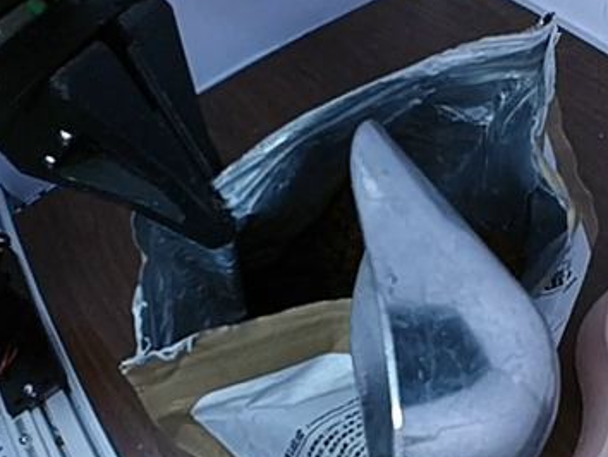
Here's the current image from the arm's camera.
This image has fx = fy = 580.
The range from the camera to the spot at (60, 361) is 0.521 metres.
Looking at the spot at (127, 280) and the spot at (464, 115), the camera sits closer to the spot at (464, 115).
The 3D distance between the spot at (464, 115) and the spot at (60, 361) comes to 0.460 metres.
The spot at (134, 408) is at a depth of 0.482 metres.
